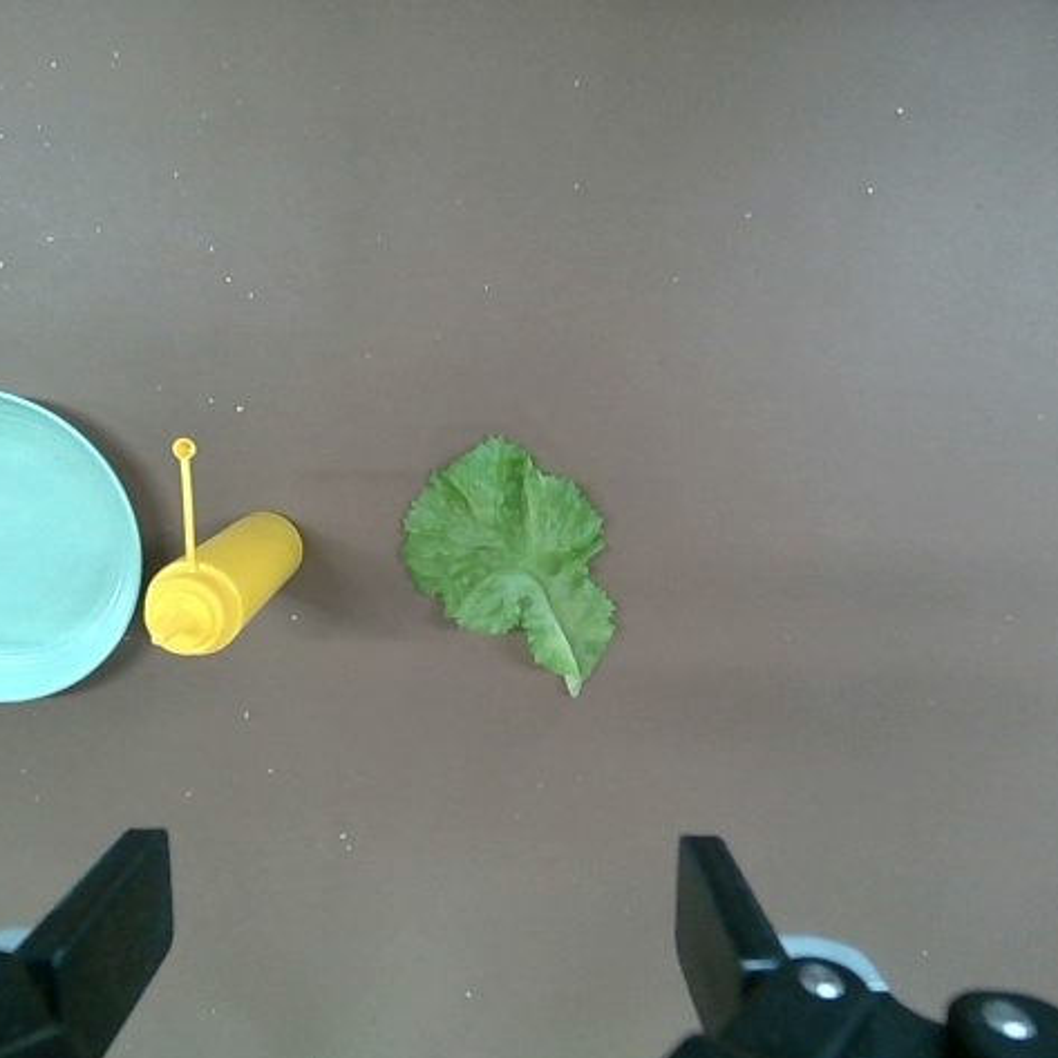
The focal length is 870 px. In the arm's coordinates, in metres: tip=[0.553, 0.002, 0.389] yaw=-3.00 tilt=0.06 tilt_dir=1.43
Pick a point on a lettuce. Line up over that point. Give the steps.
Lettuce: pixel (511, 558)
Spot straight below the gripper: (475, 530)
Gap right in the picture ≈ 0.022 m
Gap up in the picture ≈ -0.017 m
Picture right, in the arm's axes = (cos(yaw), sin(yaw)) = (cos(-3.00), sin(-3.00)) = (-0.990, -0.141)
Picture up, in the arm's axes = (-sin(yaw), cos(yaw)) = (0.141, -0.990)
Move = gap right × picture right + gap up × picture up = 0.022 × (-0.990, -0.141) + (-0.017) × (0.141, -0.990) = (-0.024, 0.014) m
Goal = tip + move = (0.553, 0.002) + (-0.024, 0.014) = (0.529, 0.016) m
Length of the move = √((-0.024)² + 0.014²) = 0.028 m
Already lined up (within 0.02 m)? 0.028 ≥ 0.02, so no
